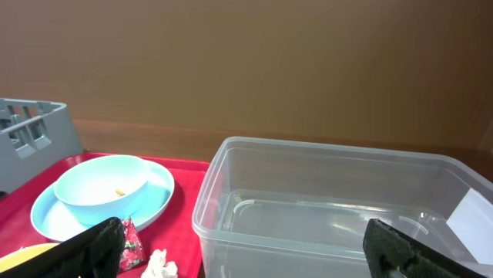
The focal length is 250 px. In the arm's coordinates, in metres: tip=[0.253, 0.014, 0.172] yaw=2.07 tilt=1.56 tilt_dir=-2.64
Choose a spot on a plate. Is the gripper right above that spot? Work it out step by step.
Plate: at (54, 221)
Going straight down, the gripper lands: below the picture
Gap right in the picture ≈ -0.246 m
Gap up in the picture ≈ 0.176 m
Picture right, in the arm's axes = (cos(yaw), sin(yaw)) = (cos(2.07), sin(2.07)) = (-0.479, 0.878)
Picture up, in the arm's axes = (-sin(yaw), cos(yaw)) = (-0.878, -0.479)
Move = gap right × picture right + gap up × picture up = -0.246 × (-0.479, 0.878) + 0.176 × (-0.878, -0.479) = (-0.037, -0.300) m
New position = tip + move = (0.253, 0.014) + (-0.037, -0.300) = (0.216, -0.286) m
Distance to move = √((-0.037)² + (-0.300)²) = 0.302 m
Lined up (within 0.02 m)? 0.302 ≥ 0.02, so no
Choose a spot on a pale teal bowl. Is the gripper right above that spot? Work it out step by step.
Pale teal bowl: at (88, 184)
Going straight down, the gripper lands: below the picture
Gap right in the picture ≈ -0.238 m
Gap up in the picture ≈ 0.245 m
Picture right, in the arm's axes = (cos(yaw), sin(yaw)) = (cos(2.07), sin(2.07)) = (-0.479, 0.878)
Picture up, in the arm's axes = (-sin(yaw), cos(yaw)) = (-0.878, -0.479)
Move = gap right × picture right + gap up × picture up = -0.238 × (-0.479, 0.878) + 0.245 × (-0.878, -0.479) = (-0.101, -0.326) m
New position = tip + move = (0.253, 0.014) + (-0.101, -0.326) = (0.152, -0.312) m
Distance to move = √((-0.101)² + (-0.326)²) = 0.341 m
Lined up (within 0.02 m)? 0.341 ≥ 0.02, so no
